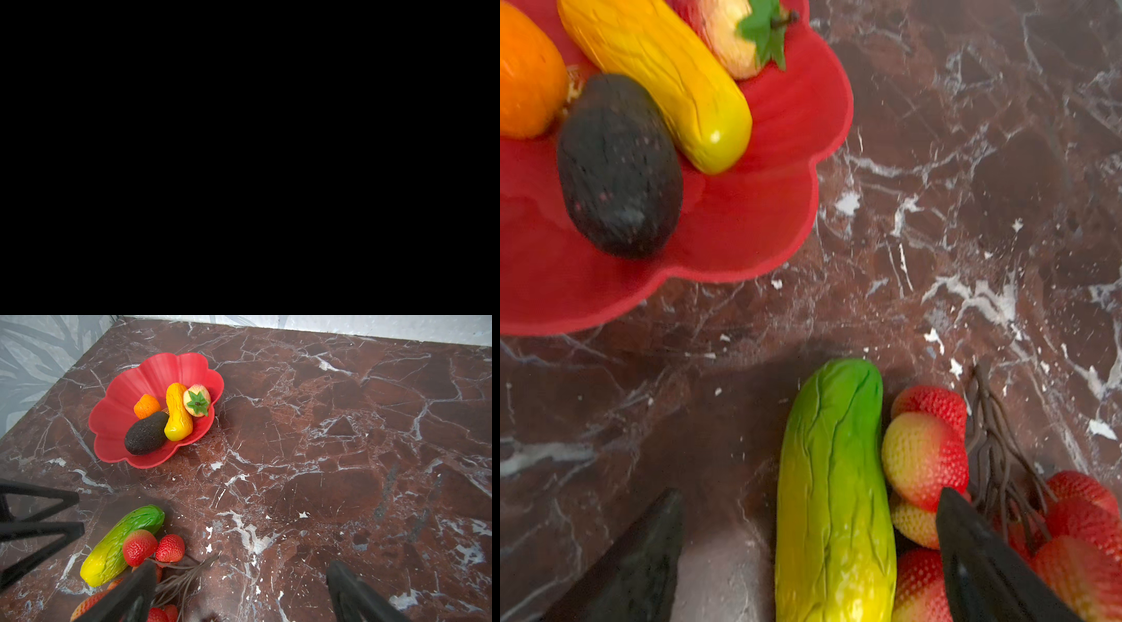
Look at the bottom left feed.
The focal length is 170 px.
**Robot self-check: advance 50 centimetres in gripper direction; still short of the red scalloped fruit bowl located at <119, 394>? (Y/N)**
N

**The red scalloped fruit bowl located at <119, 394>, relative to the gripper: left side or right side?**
Left.

